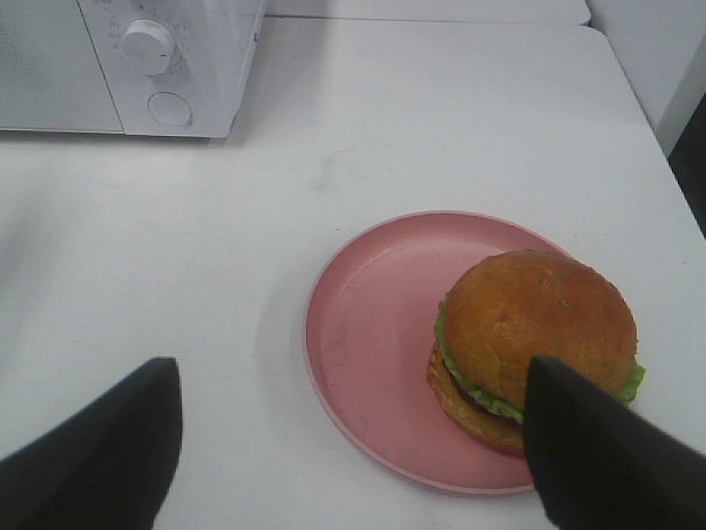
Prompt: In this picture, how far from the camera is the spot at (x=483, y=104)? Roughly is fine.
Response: 58 centimeters

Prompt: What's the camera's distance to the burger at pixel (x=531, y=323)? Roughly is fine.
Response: 30 centimeters

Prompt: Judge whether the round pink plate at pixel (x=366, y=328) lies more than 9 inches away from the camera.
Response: Yes

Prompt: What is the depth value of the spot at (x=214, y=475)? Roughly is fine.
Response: 35 centimeters

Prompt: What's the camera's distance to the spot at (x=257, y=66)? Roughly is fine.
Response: 62 centimeters

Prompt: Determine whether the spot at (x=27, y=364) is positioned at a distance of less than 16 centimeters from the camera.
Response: No

